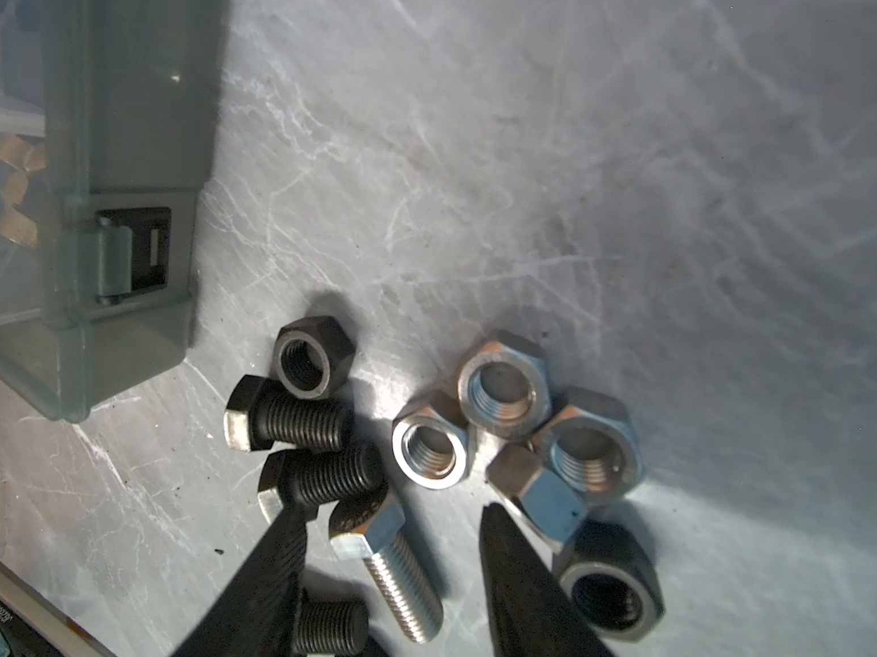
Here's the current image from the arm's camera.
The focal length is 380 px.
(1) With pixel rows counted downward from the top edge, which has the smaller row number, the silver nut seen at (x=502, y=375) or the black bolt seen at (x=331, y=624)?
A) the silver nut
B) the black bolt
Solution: A) the silver nut
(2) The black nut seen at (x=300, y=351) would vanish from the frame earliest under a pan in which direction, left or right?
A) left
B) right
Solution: B) right
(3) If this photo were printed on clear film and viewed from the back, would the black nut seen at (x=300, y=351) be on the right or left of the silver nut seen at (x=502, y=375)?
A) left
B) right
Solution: B) right
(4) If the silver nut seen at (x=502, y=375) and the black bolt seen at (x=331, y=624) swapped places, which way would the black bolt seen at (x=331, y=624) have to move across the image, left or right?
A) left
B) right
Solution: B) right
